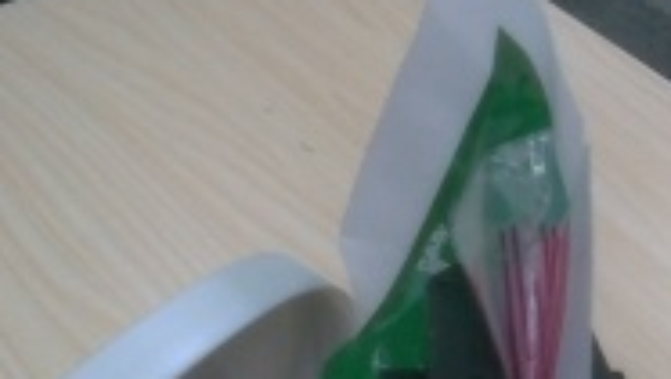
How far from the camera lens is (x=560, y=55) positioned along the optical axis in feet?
1.506

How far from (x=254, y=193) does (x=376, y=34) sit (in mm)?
140

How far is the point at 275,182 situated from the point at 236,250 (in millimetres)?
44

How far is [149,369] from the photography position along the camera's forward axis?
10.7 centimetres

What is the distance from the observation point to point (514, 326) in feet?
0.270

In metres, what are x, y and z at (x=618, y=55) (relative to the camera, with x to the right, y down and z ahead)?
(0.169, -0.079, 0.462)

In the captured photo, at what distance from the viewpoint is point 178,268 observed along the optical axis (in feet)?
1.120

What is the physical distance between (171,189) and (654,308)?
0.227m

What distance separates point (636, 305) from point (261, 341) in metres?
0.262

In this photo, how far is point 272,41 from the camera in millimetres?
451

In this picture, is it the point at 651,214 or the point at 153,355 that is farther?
the point at 651,214

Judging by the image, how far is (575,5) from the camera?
1694 mm

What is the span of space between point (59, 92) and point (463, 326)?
364mm

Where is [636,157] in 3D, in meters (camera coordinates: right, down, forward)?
(0.159, -0.017, 0.404)

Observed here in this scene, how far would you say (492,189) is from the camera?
0.093 metres

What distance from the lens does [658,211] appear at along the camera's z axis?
37.7cm

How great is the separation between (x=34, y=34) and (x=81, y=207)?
0.423 feet

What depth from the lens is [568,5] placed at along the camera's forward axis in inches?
66.73

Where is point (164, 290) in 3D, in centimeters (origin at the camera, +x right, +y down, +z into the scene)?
(-7.0, 4.3, 33.3)
